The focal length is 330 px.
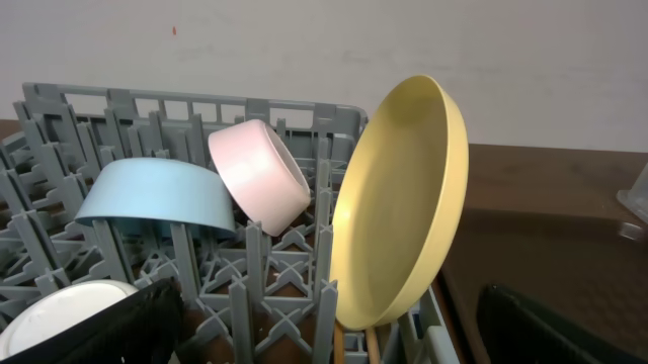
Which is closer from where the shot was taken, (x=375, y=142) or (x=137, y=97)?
(x=375, y=142)

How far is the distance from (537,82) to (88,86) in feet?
2.400

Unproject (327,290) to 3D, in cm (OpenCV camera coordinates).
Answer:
(0.0, 6.3, 19.2)

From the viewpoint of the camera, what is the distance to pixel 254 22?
52.1 centimetres

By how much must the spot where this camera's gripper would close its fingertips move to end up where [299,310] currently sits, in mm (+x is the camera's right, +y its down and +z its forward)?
(-21, 69, 166)

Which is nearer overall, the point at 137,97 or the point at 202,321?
the point at 202,321

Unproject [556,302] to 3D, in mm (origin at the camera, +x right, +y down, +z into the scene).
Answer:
(221, 116, 313)

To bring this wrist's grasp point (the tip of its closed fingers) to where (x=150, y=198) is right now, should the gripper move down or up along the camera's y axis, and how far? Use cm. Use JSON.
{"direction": "up", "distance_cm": 2.3}

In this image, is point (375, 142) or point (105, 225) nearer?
point (105, 225)

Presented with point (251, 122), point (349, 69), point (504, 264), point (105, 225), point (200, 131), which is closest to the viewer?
point (105, 225)

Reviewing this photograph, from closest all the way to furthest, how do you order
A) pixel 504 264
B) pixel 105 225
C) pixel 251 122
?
1. pixel 105 225
2. pixel 251 122
3. pixel 504 264

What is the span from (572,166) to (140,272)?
2.264 feet

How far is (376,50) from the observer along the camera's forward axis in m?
0.552

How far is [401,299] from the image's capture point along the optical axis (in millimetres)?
166

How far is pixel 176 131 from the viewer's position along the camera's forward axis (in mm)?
445

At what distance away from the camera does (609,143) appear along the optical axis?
0.675 metres

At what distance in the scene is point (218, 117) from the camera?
475 mm

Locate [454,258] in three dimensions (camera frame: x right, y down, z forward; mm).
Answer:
(138, 82, 356)

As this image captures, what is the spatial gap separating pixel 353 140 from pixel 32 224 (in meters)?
0.355

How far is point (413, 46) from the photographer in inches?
21.77

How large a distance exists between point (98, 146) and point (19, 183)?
0.626ft

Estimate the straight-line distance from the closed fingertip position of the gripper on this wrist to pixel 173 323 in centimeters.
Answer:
4.4

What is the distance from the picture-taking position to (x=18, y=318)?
0.483 ft

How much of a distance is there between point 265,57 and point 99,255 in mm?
383

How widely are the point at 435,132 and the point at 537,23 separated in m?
0.486

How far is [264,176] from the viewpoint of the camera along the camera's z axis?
279mm

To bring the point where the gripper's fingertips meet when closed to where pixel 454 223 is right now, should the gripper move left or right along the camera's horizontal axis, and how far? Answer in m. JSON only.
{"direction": "right", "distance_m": 0.062}
